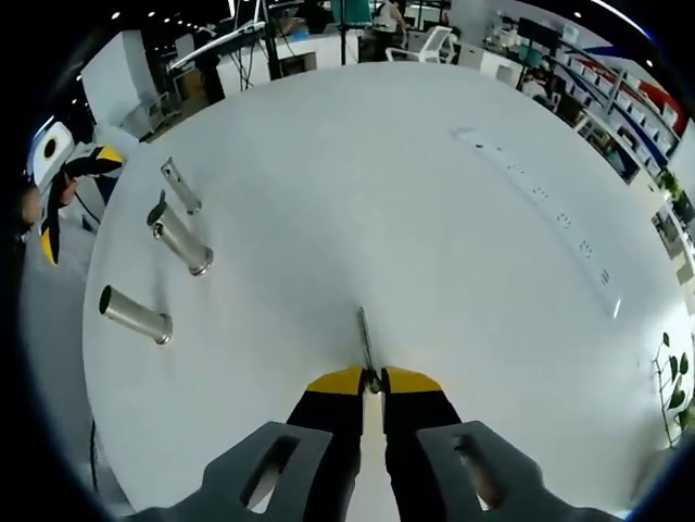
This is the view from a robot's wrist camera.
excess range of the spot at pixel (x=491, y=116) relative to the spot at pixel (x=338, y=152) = 8.1 centimeters.
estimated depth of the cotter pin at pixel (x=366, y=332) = 13.2 centimeters.
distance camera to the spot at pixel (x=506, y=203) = 18.8 centimeters.
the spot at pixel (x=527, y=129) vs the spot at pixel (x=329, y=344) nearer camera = The spot at pixel (x=329, y=344).
